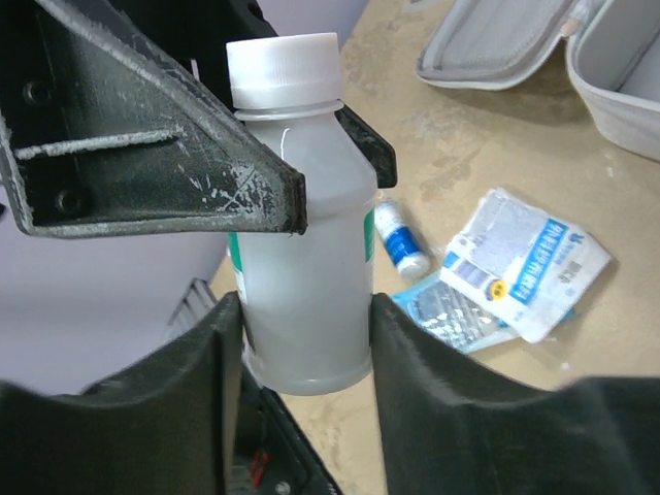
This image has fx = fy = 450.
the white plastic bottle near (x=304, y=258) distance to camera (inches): 5
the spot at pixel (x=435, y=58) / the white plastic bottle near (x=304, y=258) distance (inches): 17
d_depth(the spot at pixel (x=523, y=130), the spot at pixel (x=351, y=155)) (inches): 12
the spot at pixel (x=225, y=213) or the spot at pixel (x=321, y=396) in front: spot at pixel (x=225, y=213)
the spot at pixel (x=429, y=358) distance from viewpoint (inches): 4
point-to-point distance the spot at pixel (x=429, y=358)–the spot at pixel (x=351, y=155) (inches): 2
